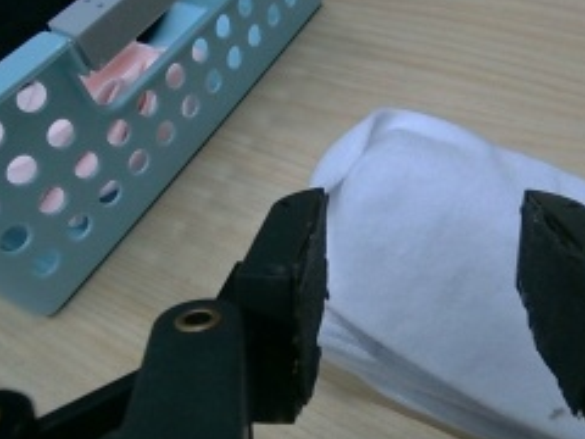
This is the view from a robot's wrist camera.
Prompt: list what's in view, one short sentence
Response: A folded white cloth item, a plastic basket with round holes and something pink inside, a wood-grain surface, and black gripper jaws.

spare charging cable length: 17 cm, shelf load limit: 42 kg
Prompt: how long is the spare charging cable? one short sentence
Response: The spare charging cable is 17 cm long.

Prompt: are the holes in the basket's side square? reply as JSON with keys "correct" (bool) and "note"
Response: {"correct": false, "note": "the holes are round, not square"}

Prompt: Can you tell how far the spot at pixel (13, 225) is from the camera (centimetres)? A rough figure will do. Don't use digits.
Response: Seventeen centimetres

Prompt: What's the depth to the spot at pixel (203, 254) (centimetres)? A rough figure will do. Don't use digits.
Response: Twenty centimetres

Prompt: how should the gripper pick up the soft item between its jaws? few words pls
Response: close gently, pinch the folded fabric

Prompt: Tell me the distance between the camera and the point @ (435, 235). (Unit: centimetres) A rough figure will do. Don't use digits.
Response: Fifteen centimetres

